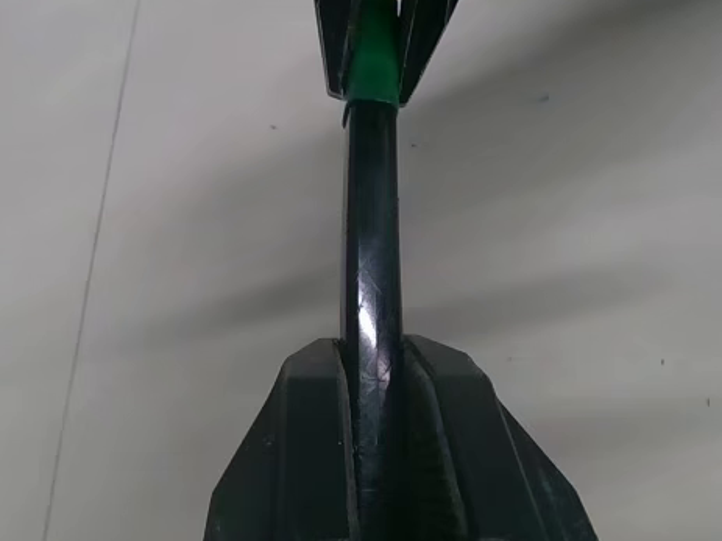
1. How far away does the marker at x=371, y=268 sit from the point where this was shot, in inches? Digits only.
4.0
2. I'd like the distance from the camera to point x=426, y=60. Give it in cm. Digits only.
12.1
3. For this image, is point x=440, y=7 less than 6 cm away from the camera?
No
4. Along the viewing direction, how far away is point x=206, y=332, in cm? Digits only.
22.4
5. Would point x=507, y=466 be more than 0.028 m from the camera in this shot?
Yes
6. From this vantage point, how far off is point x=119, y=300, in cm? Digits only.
24.9
